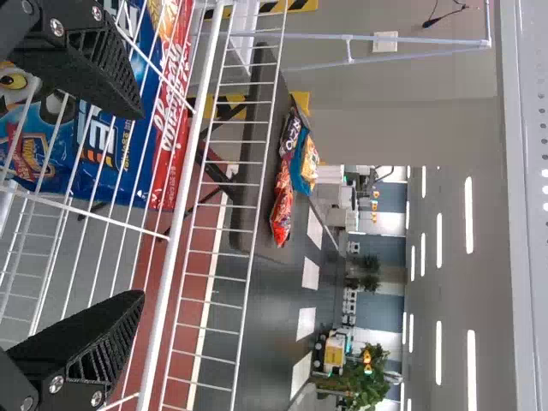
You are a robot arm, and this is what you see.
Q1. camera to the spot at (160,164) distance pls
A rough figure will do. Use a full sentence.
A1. Relative to the camera, the spot at (160,164) sits at a depth of 39 centimetres.

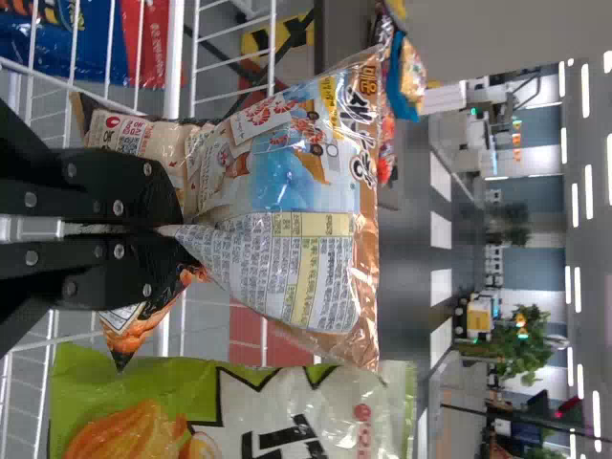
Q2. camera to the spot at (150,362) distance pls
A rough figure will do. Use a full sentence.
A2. Relative to the camera, the spot at (150,362) sits at a depth of 25 centimetres.

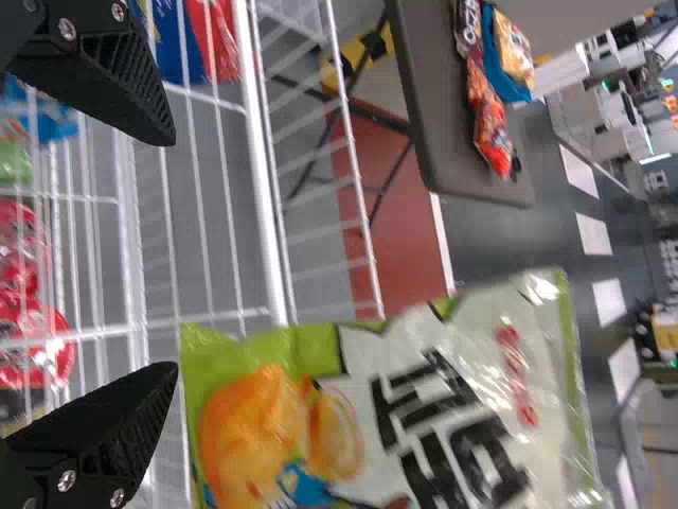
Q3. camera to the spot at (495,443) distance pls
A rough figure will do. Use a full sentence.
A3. Relative to the camera, the spot at (495,443) sits at a depth of 18 centimetres.

